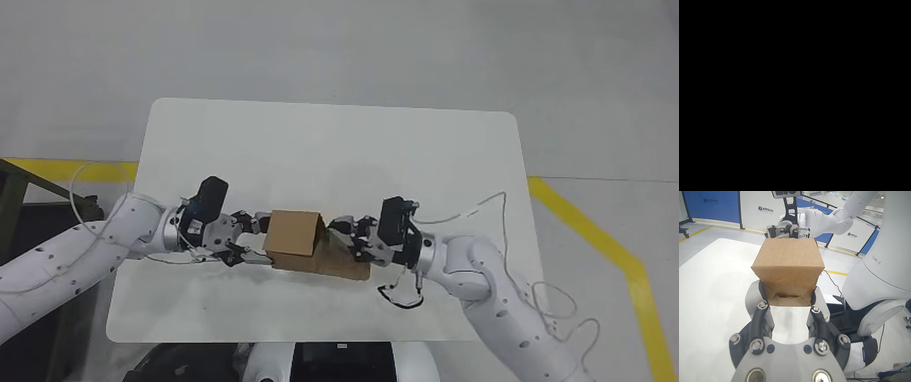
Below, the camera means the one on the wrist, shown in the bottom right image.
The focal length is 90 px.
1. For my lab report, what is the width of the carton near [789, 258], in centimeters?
Just about 7.2 centimeters.
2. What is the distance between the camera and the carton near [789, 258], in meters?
0.093 meters.
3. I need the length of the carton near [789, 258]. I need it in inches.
Around 4.2 inches, longest side.
